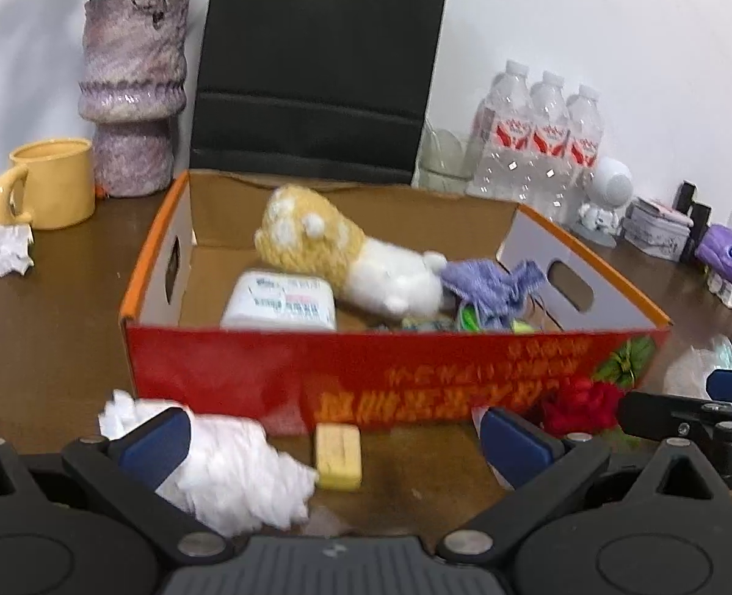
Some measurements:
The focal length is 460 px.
Q: Let me check the distance from pixel <177, 532> to pixel <671, 456>. In inches, please. Reply in plain English.
A: Just about 3.8 inches.
Q: Hey, which is nearer the camera, pixel <615, 176> or pixel <177, 532>? Reply in plain English.
A: Pixel <177, 532> is closer to the camera.
Q: Tell me the distance from the camera to pixel <158, 132>. In inches, please. Reply in plain English.
A: Somewhere near 18.5 inches.
Q: Please give distance of pixel <589, 219> from pixel <36, 436>. In inches, please. Reply in plain English.
A: About 28.7 inches, straight-line.
